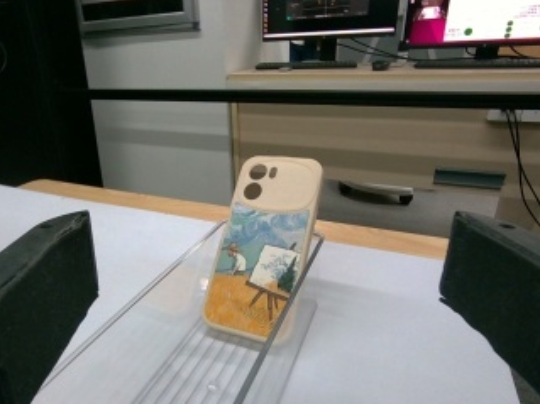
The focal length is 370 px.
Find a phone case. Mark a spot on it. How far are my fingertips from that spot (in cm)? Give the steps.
Where the fingertips would meet: pixel (263, 221), depth ≈ 11.2 cm
Phone case: pixel (261, 256), depth ≈ 31.9 cm
Forward = object depth - fingertip depth = 31.9 - 11.2 = 20.7 cm
Right of the fingertips ≈ 1.5 cm
Down from the fingertips ≈ 4.2 cm
Total distance = √(forward² + right² + down²) = √(20.7² + 1.5² + 4.2²) = 21.2 cm
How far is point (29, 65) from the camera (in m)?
1.48
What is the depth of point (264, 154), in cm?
160.9
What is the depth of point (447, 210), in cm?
194.1
